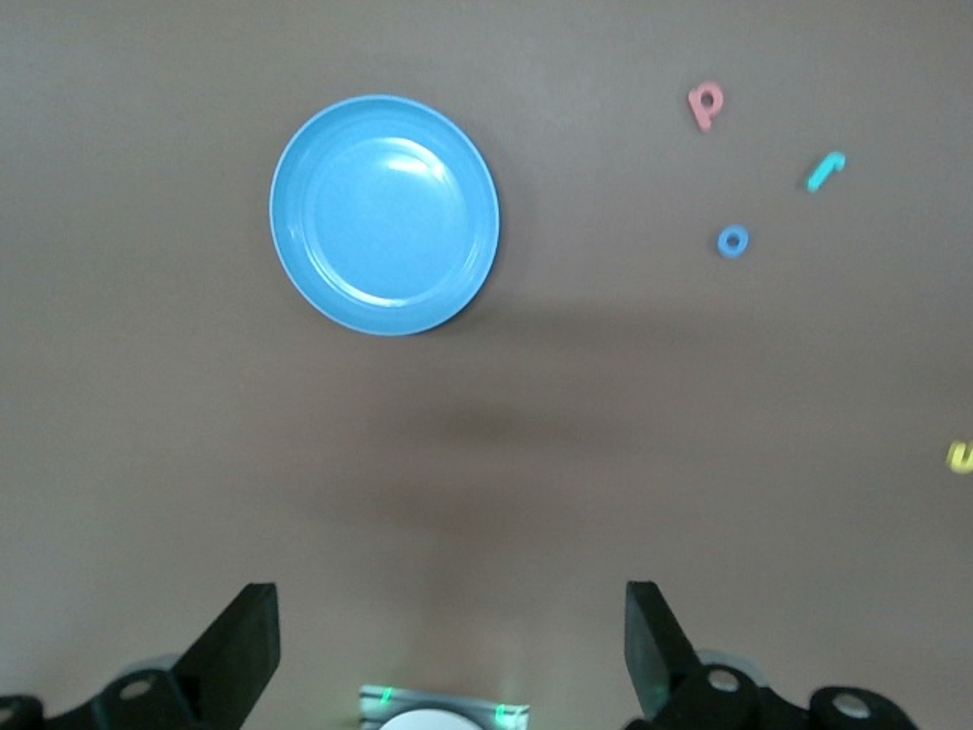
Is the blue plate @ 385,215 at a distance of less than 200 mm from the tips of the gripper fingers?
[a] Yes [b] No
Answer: b
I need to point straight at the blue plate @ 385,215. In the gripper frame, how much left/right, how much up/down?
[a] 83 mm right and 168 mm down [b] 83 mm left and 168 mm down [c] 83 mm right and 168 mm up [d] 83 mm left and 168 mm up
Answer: d
